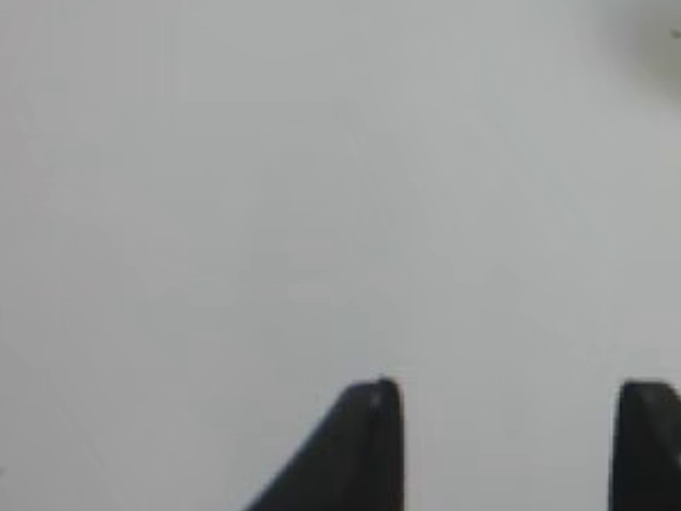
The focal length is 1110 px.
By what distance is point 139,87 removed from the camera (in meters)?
0.52

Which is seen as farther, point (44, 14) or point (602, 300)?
point (44, 14)

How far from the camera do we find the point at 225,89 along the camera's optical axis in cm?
51.4

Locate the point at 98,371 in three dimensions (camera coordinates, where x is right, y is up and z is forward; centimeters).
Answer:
(-8.6, -4.1, 42.1)

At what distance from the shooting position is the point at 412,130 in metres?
0.49

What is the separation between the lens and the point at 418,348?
0.41m

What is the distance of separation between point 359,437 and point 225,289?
0.34 m

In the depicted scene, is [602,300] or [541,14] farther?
[541,14]

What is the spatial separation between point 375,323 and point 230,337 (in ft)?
0.18

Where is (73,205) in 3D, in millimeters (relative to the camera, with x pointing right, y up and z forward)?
(-108, 21, 475)

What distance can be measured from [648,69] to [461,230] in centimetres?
13.4

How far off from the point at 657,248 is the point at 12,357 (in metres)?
0.25

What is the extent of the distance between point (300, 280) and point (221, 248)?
3.7 centimetres

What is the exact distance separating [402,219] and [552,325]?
79mm

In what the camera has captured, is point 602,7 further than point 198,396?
Yes

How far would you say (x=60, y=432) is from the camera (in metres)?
0.41

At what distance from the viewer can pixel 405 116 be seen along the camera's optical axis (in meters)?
0.49

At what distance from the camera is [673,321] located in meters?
0.41

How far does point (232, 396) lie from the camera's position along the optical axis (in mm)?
409

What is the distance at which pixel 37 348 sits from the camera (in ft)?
1.41

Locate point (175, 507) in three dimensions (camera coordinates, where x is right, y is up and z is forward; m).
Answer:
(-0.053, -0.082, 0.385)
